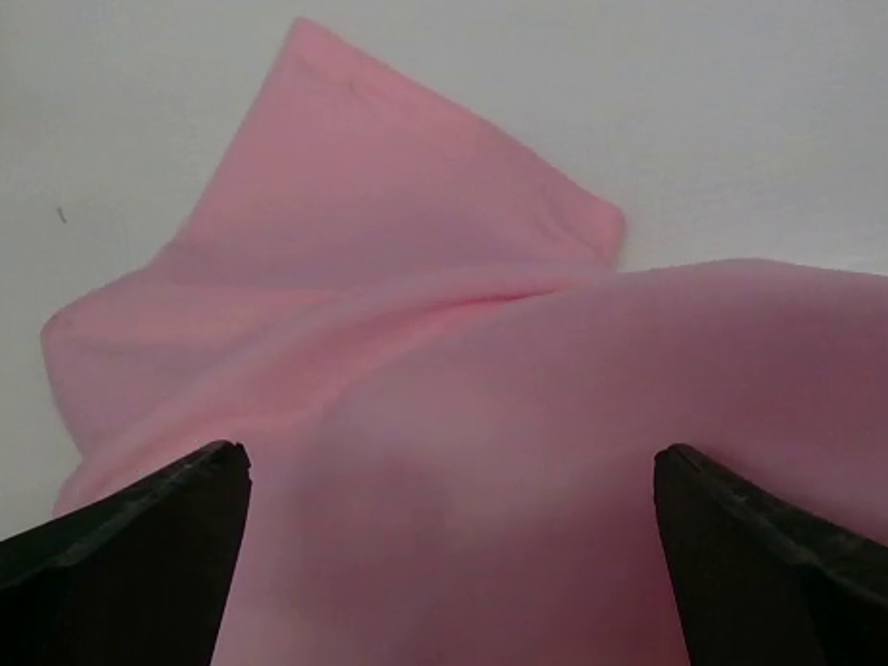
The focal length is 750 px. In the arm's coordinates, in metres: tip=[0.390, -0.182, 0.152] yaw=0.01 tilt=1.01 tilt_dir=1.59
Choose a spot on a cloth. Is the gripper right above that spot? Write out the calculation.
Cloth: at (388, 306)
Going straight down, the gripper lands at: (473, 461)
Error right in the image ≈ -0.029 m
Error up in the image ≈ 0.055 m
Image right, in the arm's axes = (cos(yaw), sin(yaw)) = (cos(0.01), sin(0.01)) = (1.000, 0.010)
Image up, in the arm's axes = (-sin(yaw), cos(yaw)) = (-0.010, 1.000)
Move = error right × image right + error up × image up = -0.029 × (1.000, 0.010) + 0.055 × (-0.010, 1.000) = (-0.030, 0.055) m
Target = tip + move = (0.390, -0.182) + (-0.030, 0.055) = (0.360, -0.127) m
Distance to move = √((-0.030)² + 0.055²) = 0.063 m
Lined up (within 0.02 m)? 0.063 ≥ 0.02, so no
